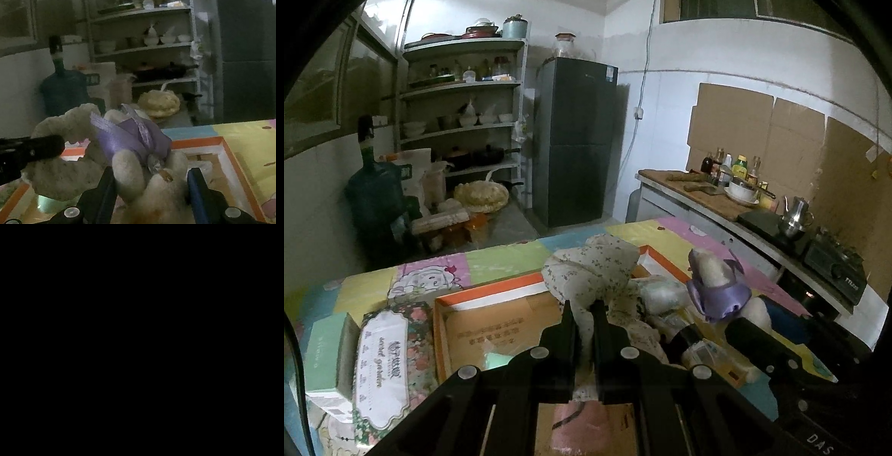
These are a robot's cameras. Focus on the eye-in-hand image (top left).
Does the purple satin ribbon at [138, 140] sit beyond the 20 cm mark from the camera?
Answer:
No
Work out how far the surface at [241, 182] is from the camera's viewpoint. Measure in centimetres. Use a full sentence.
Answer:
Relative to the camera, the surface at [241, 182] sits at a depth of 21.6 cm.
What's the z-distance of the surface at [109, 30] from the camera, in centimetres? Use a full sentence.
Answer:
The surface at [109, 30] is at a depth of 211.5 cm.
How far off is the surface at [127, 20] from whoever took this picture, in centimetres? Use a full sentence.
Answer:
The z-distance from the camera to the surface at [127, 20] is 204.9 cm.
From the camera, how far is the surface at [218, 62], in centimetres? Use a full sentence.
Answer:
The surface at [218, 62] lies at roughly 180.1 cm from the camera.
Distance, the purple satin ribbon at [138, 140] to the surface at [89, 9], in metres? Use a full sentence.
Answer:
A straight line from the purple satin ribbon at [138, 140] to the surface at [89, 9] would be 2.288 m long.
